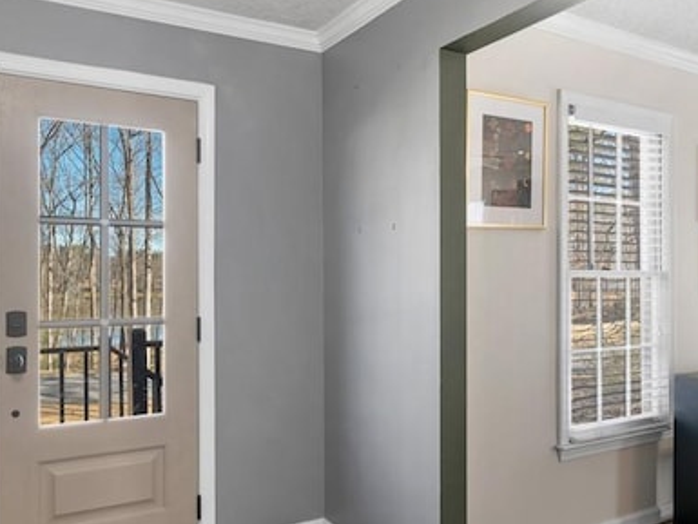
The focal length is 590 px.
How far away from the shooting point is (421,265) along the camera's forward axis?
2401 millimetres

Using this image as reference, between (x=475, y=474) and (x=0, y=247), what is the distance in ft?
7.28

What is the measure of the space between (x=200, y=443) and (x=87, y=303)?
0.82 meters

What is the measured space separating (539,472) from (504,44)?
1.97 m

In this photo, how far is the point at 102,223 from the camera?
2.45 meters

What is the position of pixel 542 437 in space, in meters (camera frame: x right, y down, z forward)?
(0.90, 0.83, 2.87)

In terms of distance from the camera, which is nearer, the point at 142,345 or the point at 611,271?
the point at 142,345

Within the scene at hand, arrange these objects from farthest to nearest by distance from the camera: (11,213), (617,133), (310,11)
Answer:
(617,133), (310,11), (11,213)

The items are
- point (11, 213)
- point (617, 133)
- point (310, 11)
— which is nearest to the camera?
point (11, 213)

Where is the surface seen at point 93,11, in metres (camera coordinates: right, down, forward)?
(-1.08, -1.05, 2.45)

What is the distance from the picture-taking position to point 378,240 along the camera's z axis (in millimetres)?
2651

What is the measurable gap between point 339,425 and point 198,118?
63.3 inches

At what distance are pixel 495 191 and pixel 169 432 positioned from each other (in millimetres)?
1818

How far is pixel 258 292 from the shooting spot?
9.31 feet

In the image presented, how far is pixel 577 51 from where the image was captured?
3.07 meters

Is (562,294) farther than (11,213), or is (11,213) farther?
(562,294)

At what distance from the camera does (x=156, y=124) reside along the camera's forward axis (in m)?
2.59

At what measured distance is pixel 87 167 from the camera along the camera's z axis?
2.44 metres

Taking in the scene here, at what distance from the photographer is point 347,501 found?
282cm

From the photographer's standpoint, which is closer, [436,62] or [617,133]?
[436,62]

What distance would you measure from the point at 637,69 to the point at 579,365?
156cm

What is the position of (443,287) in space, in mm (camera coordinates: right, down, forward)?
(348, 101, 2308)

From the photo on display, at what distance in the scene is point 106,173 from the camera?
2.48 m
